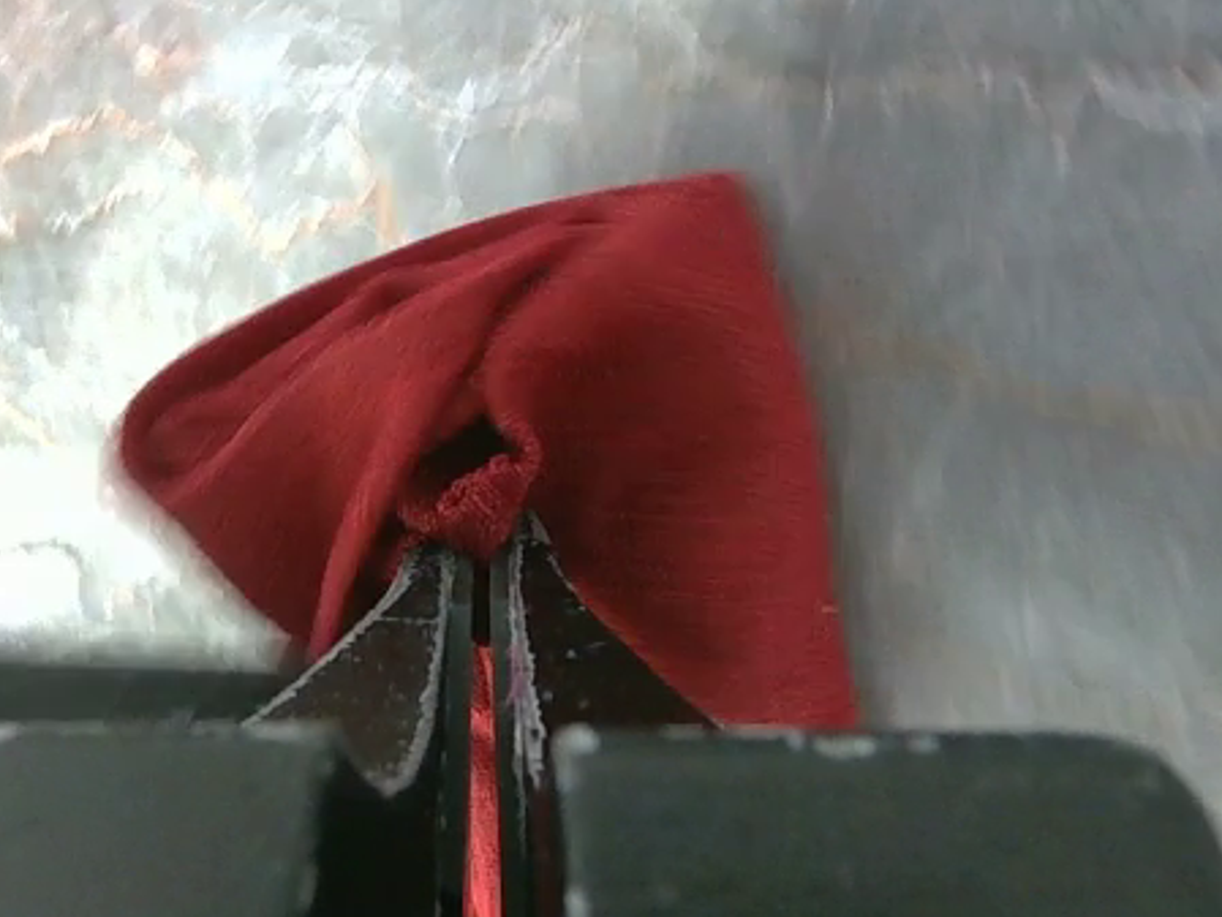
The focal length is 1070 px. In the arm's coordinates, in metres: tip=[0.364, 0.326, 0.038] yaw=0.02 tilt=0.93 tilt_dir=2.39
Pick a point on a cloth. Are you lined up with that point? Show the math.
Cloth: at (589, 409)
Going straight down, the gripper lands at: (487, 532)
Gap right in the image ≈ 0.022 m
Gap up in the image ≈ 0.024 m
Image right, in the arm's axes = (cos(yaw), sin(yaw)) = (cos(0.02), sin(0.02)) = (1.000, 0.020)
Image up, in the arm's axes = (-sin(yaw), cos(yaw)) = (-0.020, 1.000)
Move = gap right · image right + gap up · image up = 0.022 · (1.000, 0.020) + 0.024 · (-0.020, 1.000) = (0.022, 0.024) m
Target = tip + move = (0.364, 0.326) + (0.022, 0.024) = (0.386, 0.350) m
Distance to move = √(0.022² + 0.024²) = 0.033 m
Lined up (within 0.02 m)? 0.033 ≥ 0.02, so no
